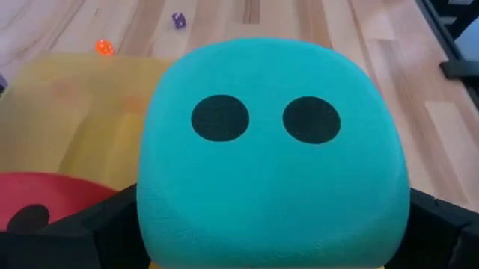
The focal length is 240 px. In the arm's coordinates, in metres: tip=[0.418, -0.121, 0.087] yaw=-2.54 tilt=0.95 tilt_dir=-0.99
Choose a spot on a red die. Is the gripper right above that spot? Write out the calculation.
Red die: pixel (45, 205)
Spot straight below the gripper: (263, 178)
Gap right in the picture ~ -0.104 m
Gap up in the picture ~ -0.009 m
Picture right, in the arm's axes = (cos(yaw), sin(yaw)) = (cos(-2.54), sin(-2.54)) = (-0.824, -0.566)
Picture up, in the arm's axes = (-sin(yaw), cos(yaw)) = (0.566, -0.824)
Move = gap right * picture right + gap up * picture up = -0.104 * (-0.824, -0.566) + (-0.009) * (0.566, -0.824) = (0.081, 0.066) m
New position = tip + move = (0.418, -0.121) + (0.081, 0.066) = (0.499, -0.055) m
Length of the move = sqrt(0.081**2 + 0.066**2) = 0.104 m
Lined up (within 0.02 m)? 0.104 >= 0.02, so no
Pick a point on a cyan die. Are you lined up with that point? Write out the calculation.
Cyan die: pixel (273, 156)
Spot straight below the gripper: (263, 178)
Gap right in the picture ~ -0.002 m
Gap up in the picture ~ -0.011 m, after correcting for the viewing angle (in raw pixels, the point is above the landing spot)
Picture right, in the arm's axes = (cos(yaw), sin(yaw)) = (cos(-2.54), sin(-2.54)) = (-0.824, -0.566)
Picture up, in the arm's axes = (-sin(yaw), cos(yaw)) = (0.566, -0.824)
Move = gap right * picture right + gap up * picture up = -0.002 * (-0.824, -0.566) + (-0.011) * (0.566, -0.824) = (-0.005, 0.010) m
New position = tip + move = (0.418, -0.121) + (-0.005, 0.010) = (0.413, -0.111) m
Length of the move = sqrt((-0.005)**2 + 0.010**2) = 0.011 m
Lined up (within 0.02 m)? 0.011 < 0.02, so yes
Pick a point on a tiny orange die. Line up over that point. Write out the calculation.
Tiny orange die: pixel (105, 48)
Spot straight below the gripper: (263, 178)
Gap right in the picture ~ -0.164 m
Gap up in the picture ~ 0.192 m
Picture right, in the arm's axes = (cos(yaw), sin(yaw)) = (cos(-2.54), sin(-2.54)) = (-0.824, -0.566)
Picture up, in the arm's axes = (-sin(yaw), cos(yaw)) = (0.566, -0.824)
Move = gap right * picture right + gap up * picture up = -0.164 * (-0.824, -0.566) + 0.192 * (0.566, -0.824) = (0.244, -0.065) m
New position = tip + move = (0.418, -0.121) + (0.244, -0.065) = (0.662, -0.186) m
Length of the move = sqrt(0.244**2 + (-0.065)**2) = 0.253 m
Lined up already (within 0.02 m)? 0.253 >= 0.02, so no
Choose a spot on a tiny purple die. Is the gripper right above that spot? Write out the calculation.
Tiny purple die: pixel (178, 21)
Spot straight below the gripper: (263, 178)
Gap right in the picture ~ -0.087 m
Gap up in the picture ~ 0.245 m
Picture right, in the arm's axes = (cos(yaw), sin(yaw)) = (cos(-2.54), sin(-2.54)) = (-0.824, -0.566)
Picture up, in the arm's axes = (-sin(yaw), cos(yaw)) = (0.566, -0.824)
Move = gap right * picture right + gap up * picture up = -0.087 * (-0.824, -0.566) + 0.245 * (0.566, -0.824) = (0.210, -0.153) m
New position = tip + move = (0.418, -0.121) + (0.210, -0.153) = (0.628, -0.274) m
Length of the move = sqrt(0.210**2 + (-0.153)**2) = 0.260 m
Lined up (within 0.02 m)? 0.260 >= 0.02, so no
